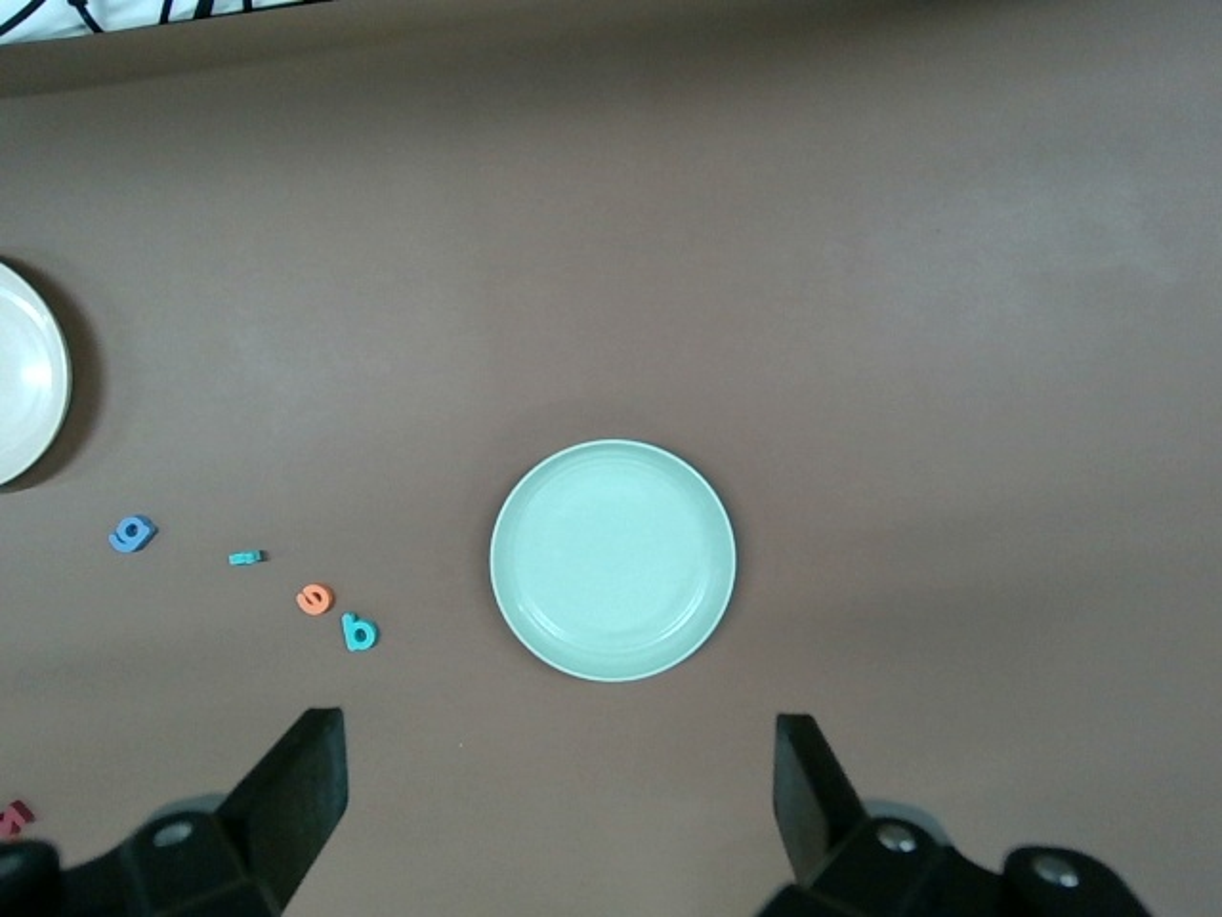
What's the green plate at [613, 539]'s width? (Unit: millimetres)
198
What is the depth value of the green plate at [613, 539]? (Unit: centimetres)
62.0
